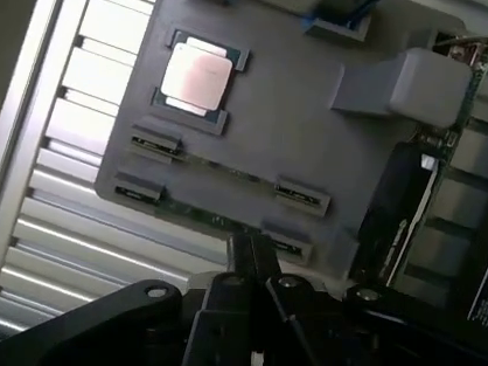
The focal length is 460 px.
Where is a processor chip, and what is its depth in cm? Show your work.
Pixel: (196, 76)
Endpoints: (185, 109), (206, 50)
Apparent span = √((206 − 185)² + (109 − 50)²) = 63 px
Real span ≈ 4.3 cm
Depth = focal length × real span / apparent span = 460 × 4.3 / 63 = 31.4 cm
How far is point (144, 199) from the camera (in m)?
0.313
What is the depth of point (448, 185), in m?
0.340
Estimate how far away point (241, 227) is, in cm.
33.5
